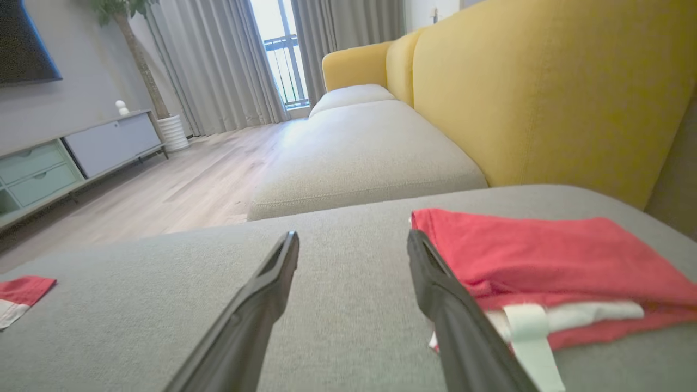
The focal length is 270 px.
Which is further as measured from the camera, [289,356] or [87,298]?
[87,298]

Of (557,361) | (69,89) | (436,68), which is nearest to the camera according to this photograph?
(557,361)

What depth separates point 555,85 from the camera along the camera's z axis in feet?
1.42

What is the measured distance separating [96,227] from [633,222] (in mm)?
2207

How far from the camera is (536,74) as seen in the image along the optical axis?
0.44 m

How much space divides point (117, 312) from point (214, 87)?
3878 mm

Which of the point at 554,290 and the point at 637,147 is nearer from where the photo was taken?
the point at 554,290

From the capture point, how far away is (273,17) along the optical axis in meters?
3.20

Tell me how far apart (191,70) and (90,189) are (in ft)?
6.40

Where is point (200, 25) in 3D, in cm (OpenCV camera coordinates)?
(-176.3, -229.4, 310.5)

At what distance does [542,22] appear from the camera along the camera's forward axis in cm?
41.7

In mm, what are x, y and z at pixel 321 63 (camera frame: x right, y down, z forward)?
(-340, -1910, 3282)

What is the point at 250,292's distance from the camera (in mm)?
79

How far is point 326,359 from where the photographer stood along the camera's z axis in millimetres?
206

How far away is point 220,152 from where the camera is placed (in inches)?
105.24

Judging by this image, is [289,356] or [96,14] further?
[96,14]

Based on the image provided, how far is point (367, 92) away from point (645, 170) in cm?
167.1

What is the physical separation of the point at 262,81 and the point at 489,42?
344.8cm

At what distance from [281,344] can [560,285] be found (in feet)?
0.73

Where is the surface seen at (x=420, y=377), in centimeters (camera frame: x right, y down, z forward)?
(5.0, 11.2, 18.6)

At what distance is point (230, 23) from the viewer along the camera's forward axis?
309.7 cm

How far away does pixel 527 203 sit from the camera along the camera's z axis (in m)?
0.37

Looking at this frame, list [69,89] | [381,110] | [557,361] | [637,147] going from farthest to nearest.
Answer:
[69,89] > [381,110] > [637,147] > [557,361]
